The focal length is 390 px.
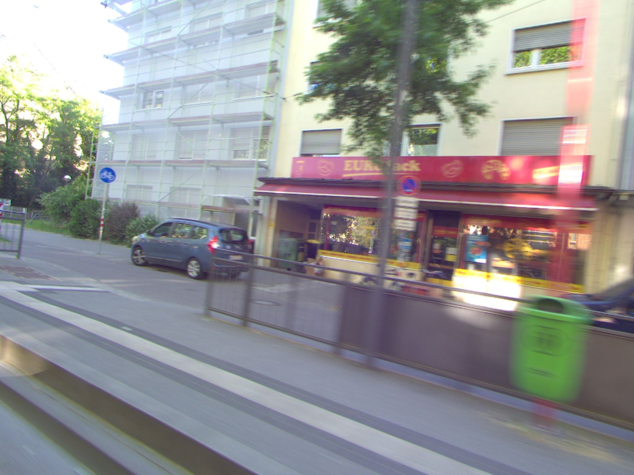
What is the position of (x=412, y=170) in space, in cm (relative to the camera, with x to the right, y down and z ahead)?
(316, -213, 1293)

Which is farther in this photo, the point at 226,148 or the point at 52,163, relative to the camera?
the point at 52,163

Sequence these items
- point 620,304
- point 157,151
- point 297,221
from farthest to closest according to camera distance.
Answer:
point 157,151
point 297,221
point 620,304

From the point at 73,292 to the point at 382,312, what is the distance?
5.18 m

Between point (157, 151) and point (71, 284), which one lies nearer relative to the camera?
point (71, 284)

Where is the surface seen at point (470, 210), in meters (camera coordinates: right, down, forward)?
(4.88, -0.81, 12.34)

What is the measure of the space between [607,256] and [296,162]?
1070cm

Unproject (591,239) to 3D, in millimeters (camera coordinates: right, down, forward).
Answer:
(7642, 54, 10678)

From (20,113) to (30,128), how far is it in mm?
3837

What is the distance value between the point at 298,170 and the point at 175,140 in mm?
8687

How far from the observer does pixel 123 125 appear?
21802 millimetres

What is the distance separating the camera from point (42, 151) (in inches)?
1713

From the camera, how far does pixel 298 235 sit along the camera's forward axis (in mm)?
18414

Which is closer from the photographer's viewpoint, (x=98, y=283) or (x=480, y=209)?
(x=98, y=283)

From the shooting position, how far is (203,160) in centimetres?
1983

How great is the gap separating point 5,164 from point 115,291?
136 ft

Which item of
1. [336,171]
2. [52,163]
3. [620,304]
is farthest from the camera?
[52,163]

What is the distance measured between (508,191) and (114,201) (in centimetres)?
1971

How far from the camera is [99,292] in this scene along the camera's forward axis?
22.3 ft

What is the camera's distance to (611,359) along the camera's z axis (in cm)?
313

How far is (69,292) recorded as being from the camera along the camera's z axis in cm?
637

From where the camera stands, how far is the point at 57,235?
2259cm

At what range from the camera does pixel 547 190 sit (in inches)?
415
